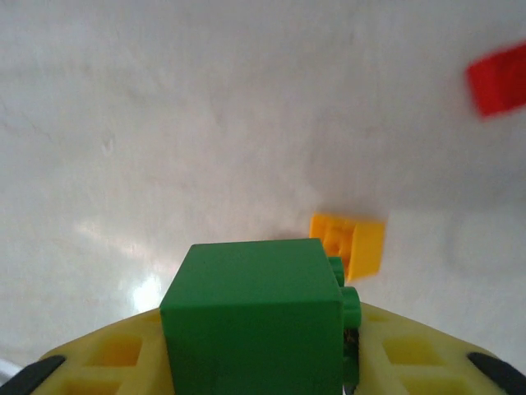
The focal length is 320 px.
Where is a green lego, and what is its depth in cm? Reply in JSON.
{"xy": [256, 313], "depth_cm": 6.7}
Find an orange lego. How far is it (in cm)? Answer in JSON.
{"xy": [355, 240], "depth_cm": 16.8}
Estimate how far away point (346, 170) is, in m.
0.194
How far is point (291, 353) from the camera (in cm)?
6.8
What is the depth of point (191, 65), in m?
0.193
